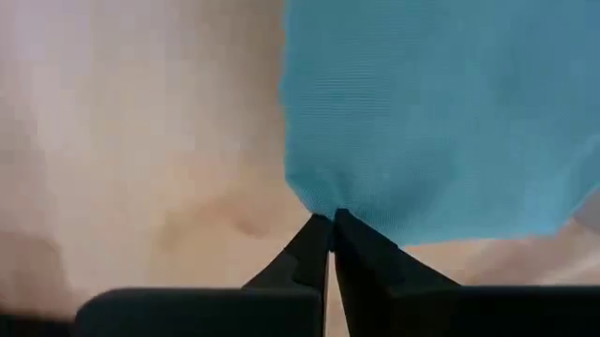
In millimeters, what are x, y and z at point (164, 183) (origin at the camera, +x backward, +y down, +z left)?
(-142, 6, 65)

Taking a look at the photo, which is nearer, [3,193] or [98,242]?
[3,193]

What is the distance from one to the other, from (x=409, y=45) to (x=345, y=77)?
22 mm

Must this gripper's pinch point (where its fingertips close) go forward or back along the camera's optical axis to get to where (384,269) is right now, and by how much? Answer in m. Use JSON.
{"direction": "back", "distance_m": 0.046}

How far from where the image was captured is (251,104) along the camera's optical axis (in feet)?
0.370

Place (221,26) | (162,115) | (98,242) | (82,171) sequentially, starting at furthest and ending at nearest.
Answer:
(98,242) > (82,171) > (162,115) > (221,26)

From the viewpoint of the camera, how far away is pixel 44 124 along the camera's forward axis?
0.390 feet

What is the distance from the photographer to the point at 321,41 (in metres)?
0.096

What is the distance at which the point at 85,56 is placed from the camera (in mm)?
101

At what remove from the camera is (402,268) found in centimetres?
6.3

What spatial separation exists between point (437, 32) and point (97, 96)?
0.393ft

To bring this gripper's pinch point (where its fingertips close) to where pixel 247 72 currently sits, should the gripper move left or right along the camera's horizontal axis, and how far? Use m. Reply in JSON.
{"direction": "left", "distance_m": 0.029}

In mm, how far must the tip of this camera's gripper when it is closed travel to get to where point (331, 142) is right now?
32

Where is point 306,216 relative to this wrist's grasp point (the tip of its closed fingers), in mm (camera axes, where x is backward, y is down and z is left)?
(-48, 4, 8)

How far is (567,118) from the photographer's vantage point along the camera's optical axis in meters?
0.115

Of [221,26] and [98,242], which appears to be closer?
[221,26]

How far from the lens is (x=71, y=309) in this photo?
23.9 centimetres

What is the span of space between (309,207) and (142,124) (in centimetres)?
7.5

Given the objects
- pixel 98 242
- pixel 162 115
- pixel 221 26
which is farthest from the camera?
pixel 98 242

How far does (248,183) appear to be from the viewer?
0.141 metres

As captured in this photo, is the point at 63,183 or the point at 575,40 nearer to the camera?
the point at 575,40

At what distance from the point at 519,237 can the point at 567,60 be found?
10.7cm

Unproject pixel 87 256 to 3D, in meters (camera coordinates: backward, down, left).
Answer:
(-0.186, 0.053, 0.133)

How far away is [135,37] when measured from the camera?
0.096m

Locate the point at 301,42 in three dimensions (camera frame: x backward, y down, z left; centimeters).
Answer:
(-9.7, -4.1, 0.0)

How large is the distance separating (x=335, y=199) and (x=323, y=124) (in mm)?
32
